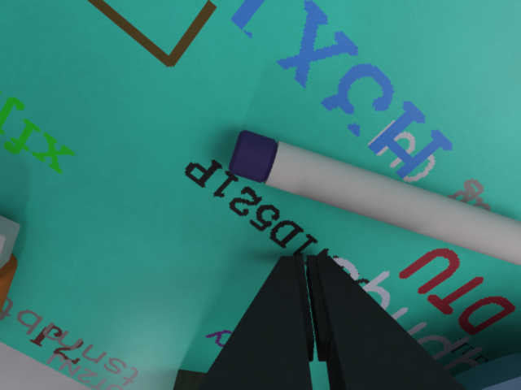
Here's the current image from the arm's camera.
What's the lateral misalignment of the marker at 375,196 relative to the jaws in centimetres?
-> Right: 1.5 centimeters
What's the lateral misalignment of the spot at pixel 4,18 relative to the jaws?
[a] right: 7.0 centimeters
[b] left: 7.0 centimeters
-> b
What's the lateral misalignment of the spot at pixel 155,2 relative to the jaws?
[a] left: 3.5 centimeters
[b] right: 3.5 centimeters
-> a
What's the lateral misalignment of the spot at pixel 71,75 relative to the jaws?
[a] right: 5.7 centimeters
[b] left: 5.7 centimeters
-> b
